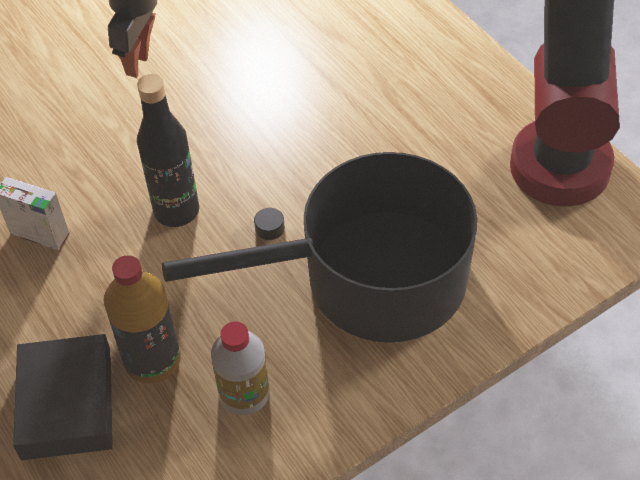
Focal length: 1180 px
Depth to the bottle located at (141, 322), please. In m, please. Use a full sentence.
The bottle located at (141, 322) appears at a camera distance of 1.27 m.

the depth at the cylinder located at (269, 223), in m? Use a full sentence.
Measured from the camera, the cylinder located at (269, 223) is 1.48 m away.

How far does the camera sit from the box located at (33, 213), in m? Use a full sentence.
From the viewpoint of this photo, the box located at (33, 213) is 1.44 m away.

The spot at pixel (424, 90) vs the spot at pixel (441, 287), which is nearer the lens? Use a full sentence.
Of the spot at pixel (441, 287) and the spot at pixel (424, 90), the one nearer the lens is the spot at pixel (441, 287).

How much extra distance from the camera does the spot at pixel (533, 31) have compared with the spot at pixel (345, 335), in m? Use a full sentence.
How much farther the spot at pixel (533, 31) is than the spot at pixel (345, 335) from the camera: 1.59 m.

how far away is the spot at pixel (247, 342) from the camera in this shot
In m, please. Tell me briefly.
The depth of the spot at pixel (247, 342) is 1.26 m.

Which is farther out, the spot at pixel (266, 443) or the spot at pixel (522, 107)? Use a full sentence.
Comparing the spot at pixel (266, 443) with the spot at pixel (522, 107), the object at greater depth is the spot at pixel (522, 107).

